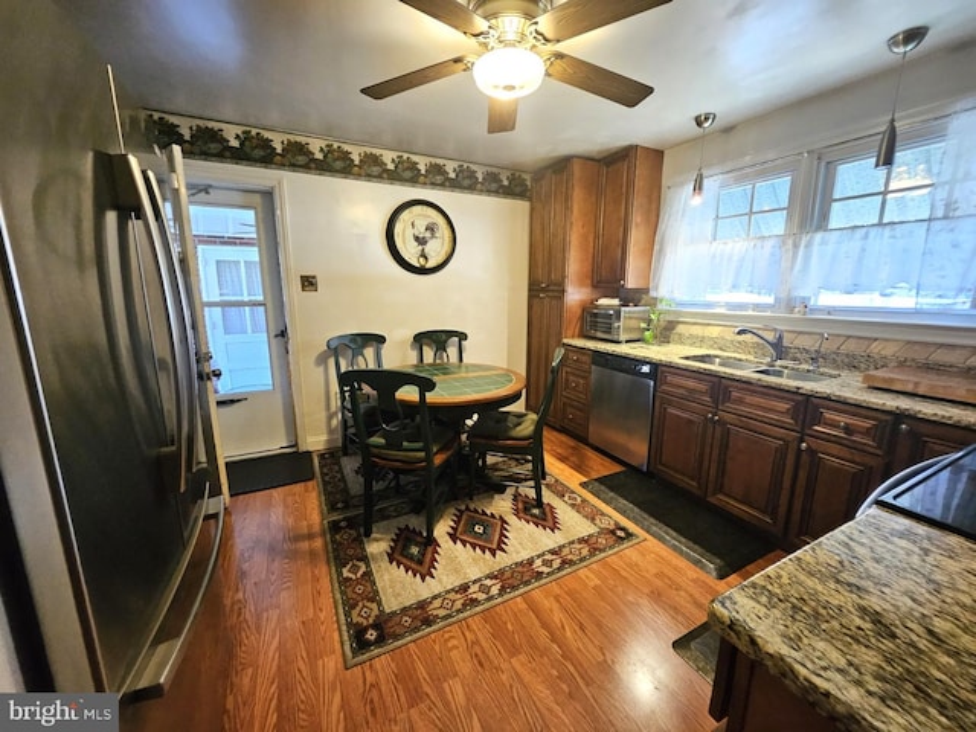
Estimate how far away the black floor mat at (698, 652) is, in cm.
150.1
